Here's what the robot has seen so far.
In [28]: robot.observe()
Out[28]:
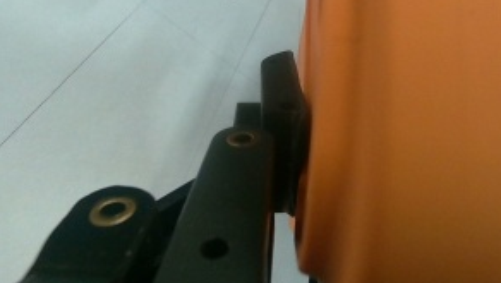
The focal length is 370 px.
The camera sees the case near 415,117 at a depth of 4.8 cm.
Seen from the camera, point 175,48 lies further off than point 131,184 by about 6.9 cm.
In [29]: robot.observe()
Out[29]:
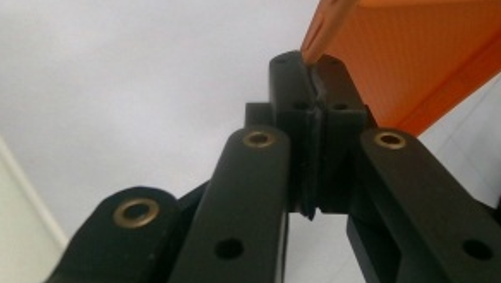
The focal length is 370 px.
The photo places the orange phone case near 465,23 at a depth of 12.8 cm.
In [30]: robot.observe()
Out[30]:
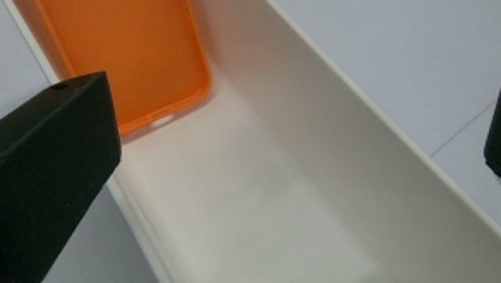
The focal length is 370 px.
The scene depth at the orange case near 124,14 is 20.1 cm.
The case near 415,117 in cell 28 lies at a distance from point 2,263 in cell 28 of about 18.7 cm.
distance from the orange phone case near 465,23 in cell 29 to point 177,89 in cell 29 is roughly 19.1 cm
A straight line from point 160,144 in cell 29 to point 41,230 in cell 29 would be 8.0 cm long.
